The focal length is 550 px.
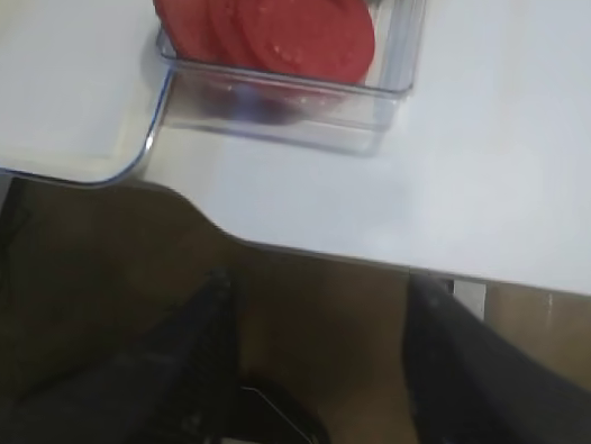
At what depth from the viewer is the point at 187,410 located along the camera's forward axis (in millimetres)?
85

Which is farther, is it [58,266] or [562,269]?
[58,266]

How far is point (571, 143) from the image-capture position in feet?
0.994

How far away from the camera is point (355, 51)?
0.310m

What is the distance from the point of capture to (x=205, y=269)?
1097 millimetres

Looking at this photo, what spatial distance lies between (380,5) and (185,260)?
842mm

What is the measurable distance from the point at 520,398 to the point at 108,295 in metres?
1.101

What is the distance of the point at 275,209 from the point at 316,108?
6.2 cm

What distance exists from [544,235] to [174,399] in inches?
10.23

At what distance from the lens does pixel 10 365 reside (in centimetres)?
106.9

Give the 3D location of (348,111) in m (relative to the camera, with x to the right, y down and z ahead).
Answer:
(0.031, -0.064, 0.313)

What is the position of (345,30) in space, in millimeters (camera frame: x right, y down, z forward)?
(29, -110, 311)

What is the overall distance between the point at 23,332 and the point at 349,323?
2.039 feet

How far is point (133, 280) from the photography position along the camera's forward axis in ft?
3.602

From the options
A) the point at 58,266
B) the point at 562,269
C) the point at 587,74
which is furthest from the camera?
the point at 58,266

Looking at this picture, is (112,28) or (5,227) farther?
(5,227)

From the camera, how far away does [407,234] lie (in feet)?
0.964

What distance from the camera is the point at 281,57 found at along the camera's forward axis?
28.9 cm

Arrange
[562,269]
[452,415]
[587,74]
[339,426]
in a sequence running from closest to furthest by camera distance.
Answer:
1. [452,415]
2. [562,269]
3. [587,74]
4. [339,426]

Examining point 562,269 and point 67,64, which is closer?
point 562,269

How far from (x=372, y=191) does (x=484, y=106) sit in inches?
3.34

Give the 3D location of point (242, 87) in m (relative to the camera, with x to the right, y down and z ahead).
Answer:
(-0.028, -0.072, 0.293)

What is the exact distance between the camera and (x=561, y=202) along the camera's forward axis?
29.4 centimetres
